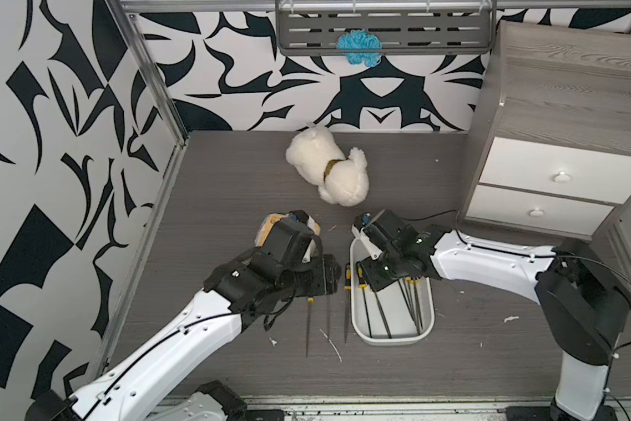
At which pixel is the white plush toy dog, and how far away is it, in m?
(342, 180), 1.017 m
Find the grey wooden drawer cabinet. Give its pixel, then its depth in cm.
(566, 122), 81.1 cm
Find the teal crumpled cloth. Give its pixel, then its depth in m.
(362, 39), 0.920 m
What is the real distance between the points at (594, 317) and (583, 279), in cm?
6.0
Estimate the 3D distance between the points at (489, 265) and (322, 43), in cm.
64.0
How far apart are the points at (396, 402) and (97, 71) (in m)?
0.91
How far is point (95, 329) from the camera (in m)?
0.88
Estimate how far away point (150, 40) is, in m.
1.03
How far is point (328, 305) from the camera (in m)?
0.91
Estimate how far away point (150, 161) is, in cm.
111.2
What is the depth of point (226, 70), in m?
1.10
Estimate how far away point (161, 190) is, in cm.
116.1
